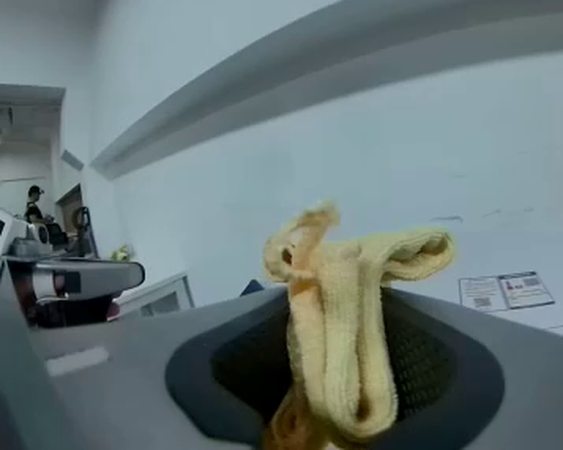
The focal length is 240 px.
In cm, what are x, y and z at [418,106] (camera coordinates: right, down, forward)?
(31.1, -27.0, 44.2)

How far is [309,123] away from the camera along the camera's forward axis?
2.070 ft

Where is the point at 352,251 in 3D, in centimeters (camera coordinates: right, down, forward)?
(2.7, 1.1, 9.0)

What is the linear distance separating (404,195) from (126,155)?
5.604ft

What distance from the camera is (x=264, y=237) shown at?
850mm

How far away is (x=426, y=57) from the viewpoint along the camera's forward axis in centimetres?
39.3

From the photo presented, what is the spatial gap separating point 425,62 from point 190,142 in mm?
949

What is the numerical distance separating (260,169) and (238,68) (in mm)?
328

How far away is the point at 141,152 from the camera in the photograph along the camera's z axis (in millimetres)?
1345

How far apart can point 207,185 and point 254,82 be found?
0.456 metres

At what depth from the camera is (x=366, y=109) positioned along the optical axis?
521 millimetres

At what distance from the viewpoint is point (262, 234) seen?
2.794 feet

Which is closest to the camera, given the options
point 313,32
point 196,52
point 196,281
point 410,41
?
point 410,41

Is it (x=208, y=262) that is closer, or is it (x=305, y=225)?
(x=305, y=225)

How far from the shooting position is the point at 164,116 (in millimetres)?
975

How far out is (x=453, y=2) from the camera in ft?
0.966

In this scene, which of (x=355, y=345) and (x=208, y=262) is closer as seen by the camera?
(x=355, y=345)

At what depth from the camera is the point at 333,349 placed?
0.085 metres

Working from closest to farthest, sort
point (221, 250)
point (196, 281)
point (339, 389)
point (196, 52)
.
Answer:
point (339, 389) < point (196, 52) < point (221, 250) < point (196, 281)

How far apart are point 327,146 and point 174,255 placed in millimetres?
1063

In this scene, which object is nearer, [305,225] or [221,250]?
[305,225]

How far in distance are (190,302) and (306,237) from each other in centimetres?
138.6

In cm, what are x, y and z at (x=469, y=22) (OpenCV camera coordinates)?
(40.5, -44.8, 30.3)
